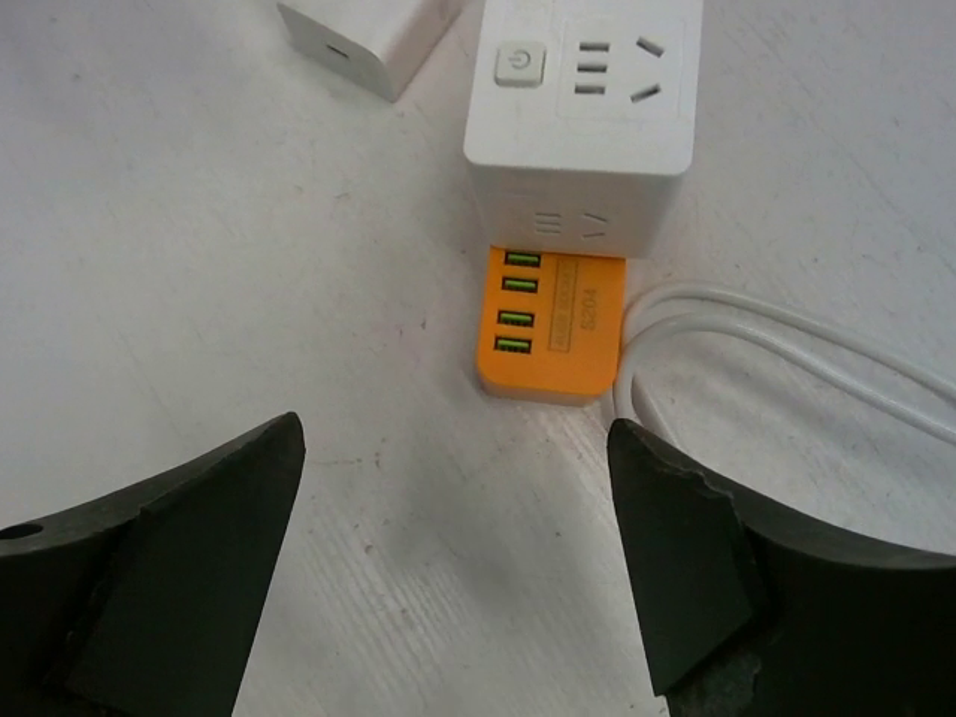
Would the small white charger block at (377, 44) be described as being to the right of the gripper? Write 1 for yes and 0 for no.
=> 0
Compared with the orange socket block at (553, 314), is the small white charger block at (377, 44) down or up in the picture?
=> up
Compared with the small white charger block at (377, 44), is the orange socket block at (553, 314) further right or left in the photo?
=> right
